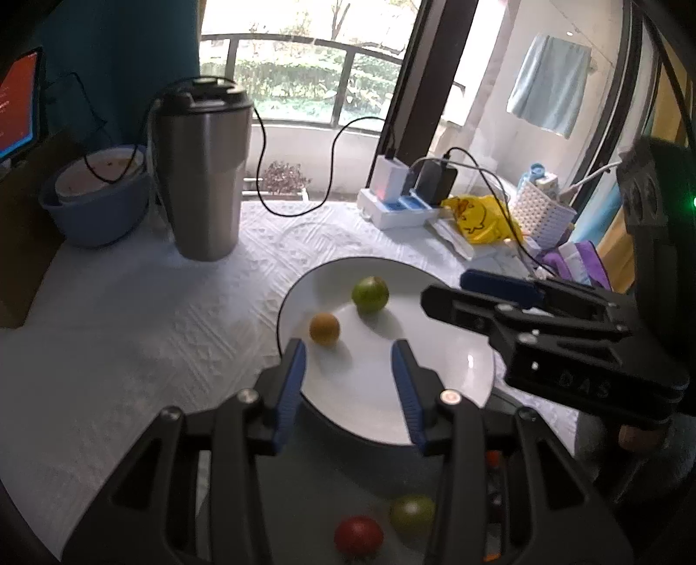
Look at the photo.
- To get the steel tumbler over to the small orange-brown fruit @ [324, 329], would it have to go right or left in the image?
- right
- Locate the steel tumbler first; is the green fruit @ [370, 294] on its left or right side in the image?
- right
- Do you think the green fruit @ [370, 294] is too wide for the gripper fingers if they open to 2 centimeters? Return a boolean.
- true
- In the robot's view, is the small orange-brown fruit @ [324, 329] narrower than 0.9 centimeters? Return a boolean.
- false
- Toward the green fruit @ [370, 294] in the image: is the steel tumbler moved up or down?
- down
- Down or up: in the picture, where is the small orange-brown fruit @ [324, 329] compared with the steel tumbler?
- down
